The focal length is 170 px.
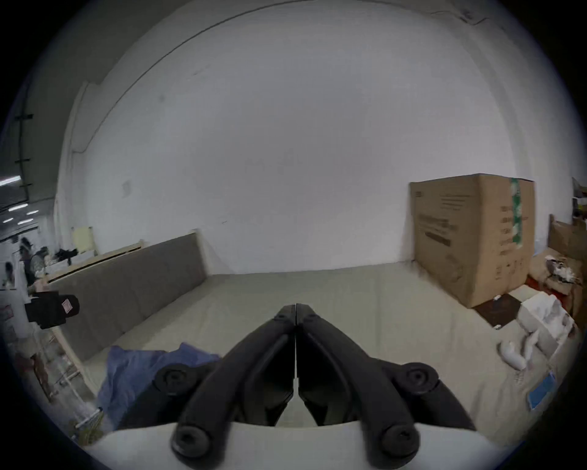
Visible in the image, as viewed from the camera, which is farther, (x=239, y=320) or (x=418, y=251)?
(x=418, y=251)

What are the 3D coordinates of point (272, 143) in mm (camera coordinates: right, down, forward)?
(-130, -583, 995)

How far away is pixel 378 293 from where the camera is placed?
68.7 cm

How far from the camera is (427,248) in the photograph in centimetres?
77.3

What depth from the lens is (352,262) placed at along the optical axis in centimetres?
105.8

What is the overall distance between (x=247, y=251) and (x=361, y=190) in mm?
846

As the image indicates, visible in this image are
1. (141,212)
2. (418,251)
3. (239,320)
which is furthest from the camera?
(141,212)

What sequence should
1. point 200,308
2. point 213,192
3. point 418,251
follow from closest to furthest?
point 200,308
point 418,251
point 213,192

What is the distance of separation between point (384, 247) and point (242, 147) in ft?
3.687

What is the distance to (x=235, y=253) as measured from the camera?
3.935 ft

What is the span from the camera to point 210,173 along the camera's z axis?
1108mm

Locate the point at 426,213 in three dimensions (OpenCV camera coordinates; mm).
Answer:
(716, -116, 751)

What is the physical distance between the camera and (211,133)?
1044 millimetres

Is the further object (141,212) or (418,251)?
(141,212)

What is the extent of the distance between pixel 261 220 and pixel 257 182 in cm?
24.9

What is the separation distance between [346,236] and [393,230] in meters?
0.306

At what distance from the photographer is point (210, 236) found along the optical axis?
1.212 m

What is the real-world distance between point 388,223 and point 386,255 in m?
0.205

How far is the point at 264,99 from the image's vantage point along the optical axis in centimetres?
93.6

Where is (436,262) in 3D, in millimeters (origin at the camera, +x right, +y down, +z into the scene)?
(722, 136, 676)

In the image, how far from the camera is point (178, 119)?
3.477 ft

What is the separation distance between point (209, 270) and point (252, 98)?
133.4 centimetres

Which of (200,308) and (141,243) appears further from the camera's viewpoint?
(141,243)
